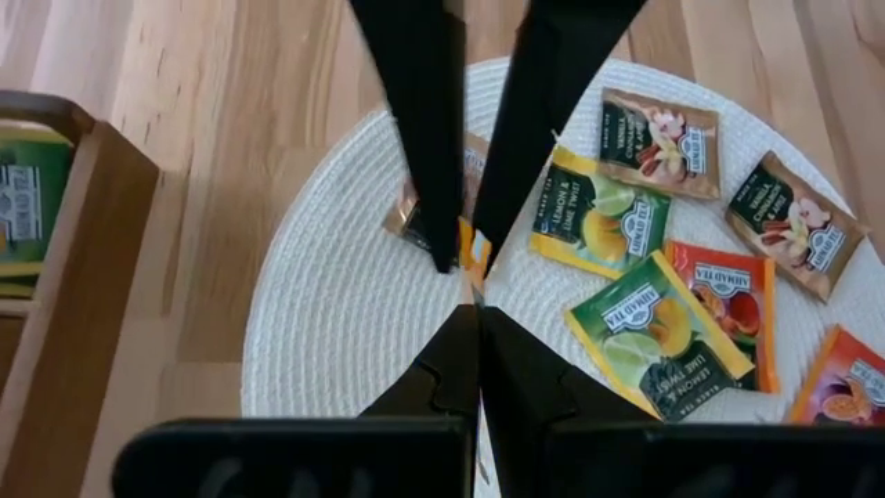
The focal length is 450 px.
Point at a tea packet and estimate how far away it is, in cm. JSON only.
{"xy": [794, 227], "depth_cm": 26.7}
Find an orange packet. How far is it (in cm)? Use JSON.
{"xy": [729, 278], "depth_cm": 25.3}
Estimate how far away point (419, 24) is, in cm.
7.4
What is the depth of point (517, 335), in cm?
8.9
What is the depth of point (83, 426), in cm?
19.6
